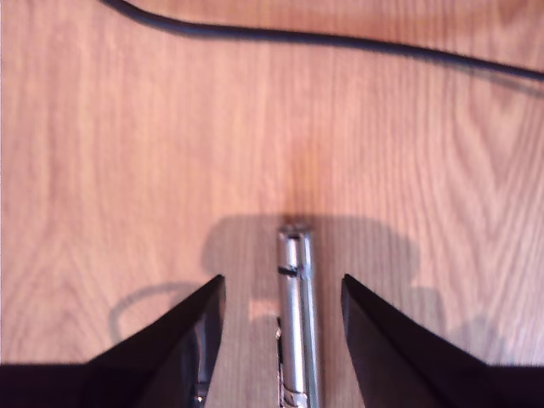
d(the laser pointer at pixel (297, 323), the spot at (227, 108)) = 9.5 centimetres
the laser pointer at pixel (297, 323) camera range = 16.1 centimetres
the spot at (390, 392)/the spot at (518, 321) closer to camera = the spot at (390, 392)
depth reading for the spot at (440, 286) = 18.7 centimetres
